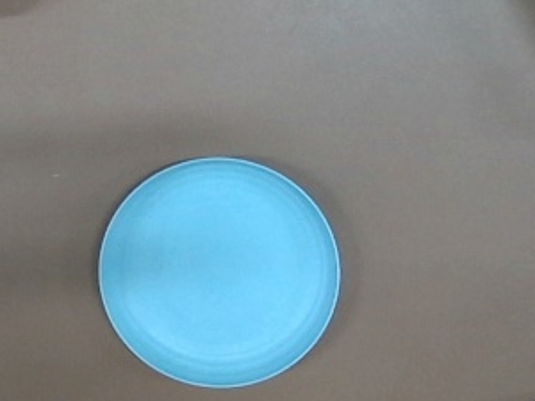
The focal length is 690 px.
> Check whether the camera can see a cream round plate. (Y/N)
N
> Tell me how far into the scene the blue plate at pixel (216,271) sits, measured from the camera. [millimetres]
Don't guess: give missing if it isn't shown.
597 mm
